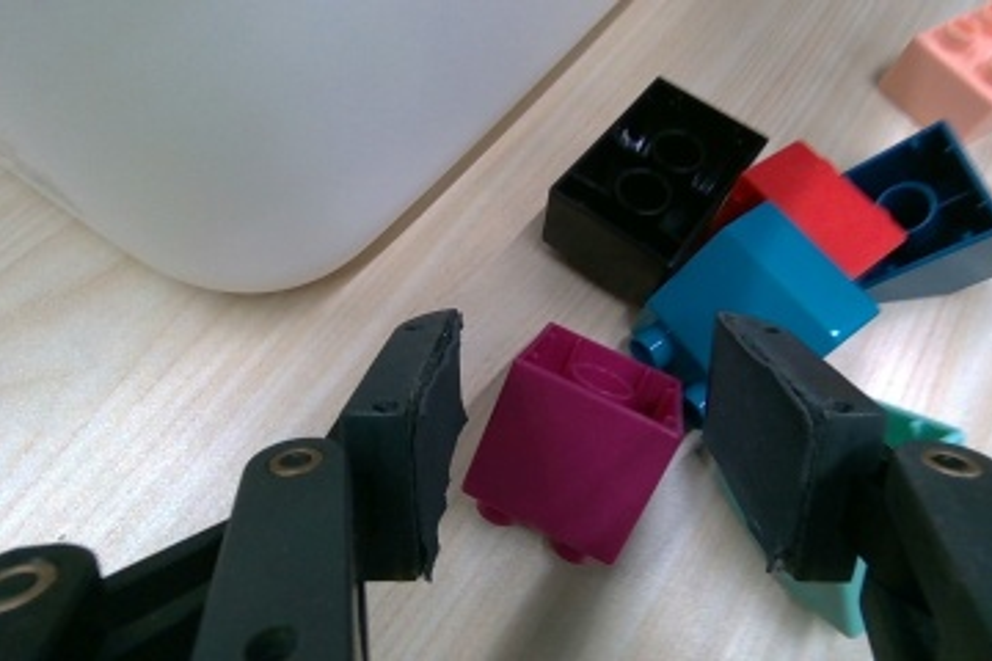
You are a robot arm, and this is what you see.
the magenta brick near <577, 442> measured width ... 30 mm
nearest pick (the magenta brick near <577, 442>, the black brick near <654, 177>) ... the magenta brick
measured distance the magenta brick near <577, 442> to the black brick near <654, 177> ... 71 mm
